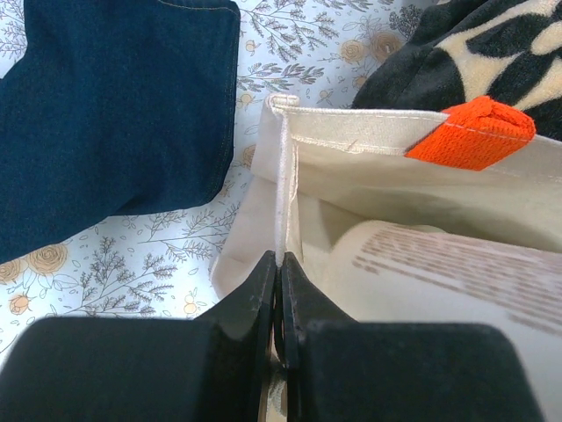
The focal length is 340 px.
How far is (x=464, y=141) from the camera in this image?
135mm

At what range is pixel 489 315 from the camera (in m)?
0.11

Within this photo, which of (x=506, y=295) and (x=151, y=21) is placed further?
(x=151, y=21)

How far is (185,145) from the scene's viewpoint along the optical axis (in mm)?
316

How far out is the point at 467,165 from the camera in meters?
0.15

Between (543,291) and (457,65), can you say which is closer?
(543,291)

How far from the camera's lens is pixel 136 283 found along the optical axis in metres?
0.36

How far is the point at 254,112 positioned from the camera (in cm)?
38.2

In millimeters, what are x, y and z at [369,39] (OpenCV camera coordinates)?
(102, -212, 404)

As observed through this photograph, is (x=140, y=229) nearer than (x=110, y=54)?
No

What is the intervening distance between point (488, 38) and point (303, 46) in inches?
8.12

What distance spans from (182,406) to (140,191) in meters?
0.32

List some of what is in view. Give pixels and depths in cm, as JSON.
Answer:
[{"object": "folded dark blue denim cloth", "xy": [114, 105], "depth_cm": 28.2}]

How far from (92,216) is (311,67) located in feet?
0.92

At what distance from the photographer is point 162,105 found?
304 millimetres

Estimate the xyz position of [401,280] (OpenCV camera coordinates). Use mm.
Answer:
(47, 25, 135)

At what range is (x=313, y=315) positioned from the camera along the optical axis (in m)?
0.08

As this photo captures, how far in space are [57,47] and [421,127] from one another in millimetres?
332
